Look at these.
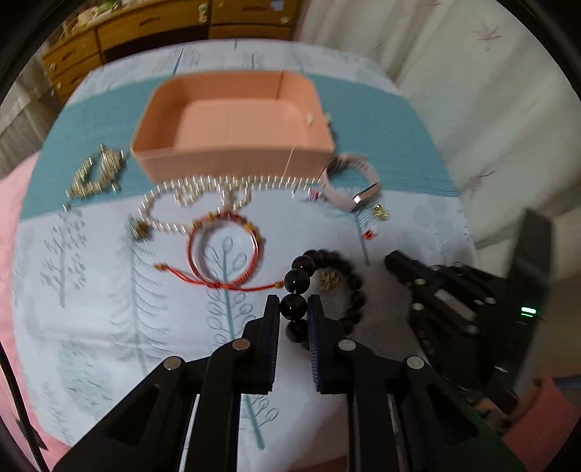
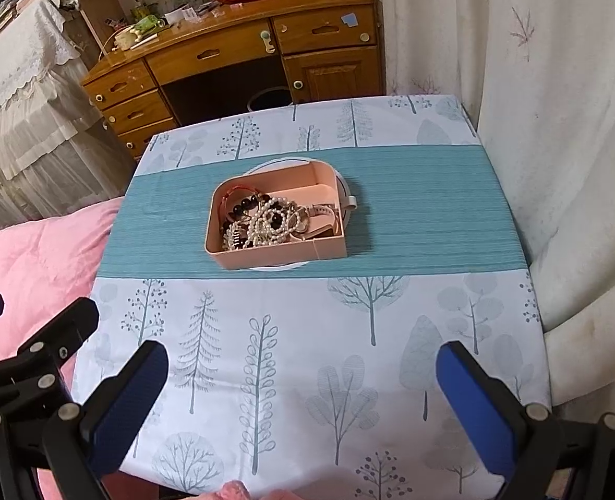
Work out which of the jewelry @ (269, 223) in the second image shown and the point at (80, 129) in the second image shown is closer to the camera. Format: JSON {"value": "jewelry @ (269, 223) in the second image shown"}
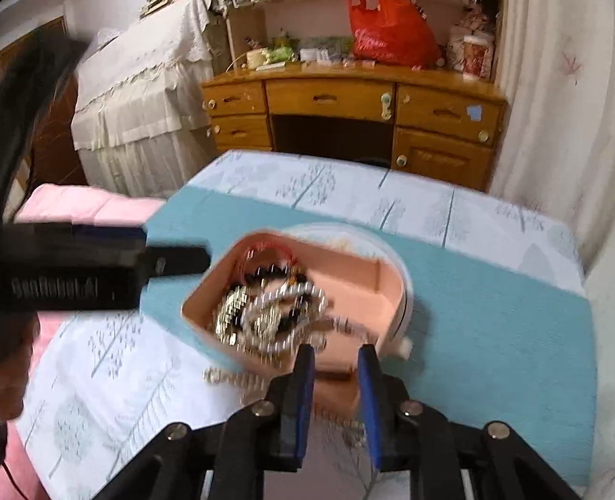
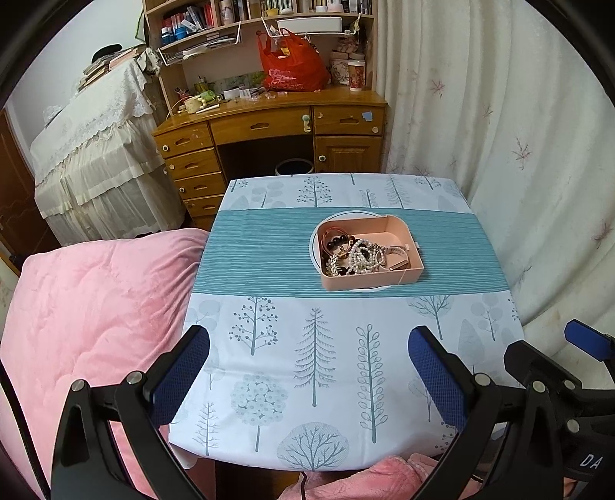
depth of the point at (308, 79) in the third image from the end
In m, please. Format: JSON {"value_m": 1.05}
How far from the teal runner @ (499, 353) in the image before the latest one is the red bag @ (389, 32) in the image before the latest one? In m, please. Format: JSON {"value_m": 1.02}
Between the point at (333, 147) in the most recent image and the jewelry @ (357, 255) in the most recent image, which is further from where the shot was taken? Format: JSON {"value": "point at (333, 147) in the most recent image"}
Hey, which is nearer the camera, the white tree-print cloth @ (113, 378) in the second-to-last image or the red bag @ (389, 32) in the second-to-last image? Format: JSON {"value": "white tree-print cloth"}
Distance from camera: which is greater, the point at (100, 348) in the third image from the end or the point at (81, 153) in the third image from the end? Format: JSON {"value": "point at (81, 153) in the third image from the end"}
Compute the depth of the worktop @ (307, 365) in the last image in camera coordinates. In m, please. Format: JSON {"value_m": 0.34}
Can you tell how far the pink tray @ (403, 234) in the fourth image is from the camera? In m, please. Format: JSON {"value_m": 0.44}
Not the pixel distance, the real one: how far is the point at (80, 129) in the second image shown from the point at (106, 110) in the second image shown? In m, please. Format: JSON {"value_m": 0.16}
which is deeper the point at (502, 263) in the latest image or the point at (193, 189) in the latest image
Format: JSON {"value": "point at (193, 189) in the latest image"}
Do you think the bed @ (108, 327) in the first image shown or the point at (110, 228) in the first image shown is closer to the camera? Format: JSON {"value": "bed @ (108, 327) in the first image shown"}
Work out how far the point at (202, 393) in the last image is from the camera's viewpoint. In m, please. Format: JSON {"value_m": 0.31}
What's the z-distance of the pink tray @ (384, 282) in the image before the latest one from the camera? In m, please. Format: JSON {"value_m": 0.27}
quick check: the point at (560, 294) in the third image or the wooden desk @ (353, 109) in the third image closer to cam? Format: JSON {"value": "point at (560, 294) in the third image"}
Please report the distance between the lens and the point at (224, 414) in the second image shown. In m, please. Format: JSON {"value_m": 0.33}
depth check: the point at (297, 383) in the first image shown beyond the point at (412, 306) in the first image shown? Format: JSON {"value": true}
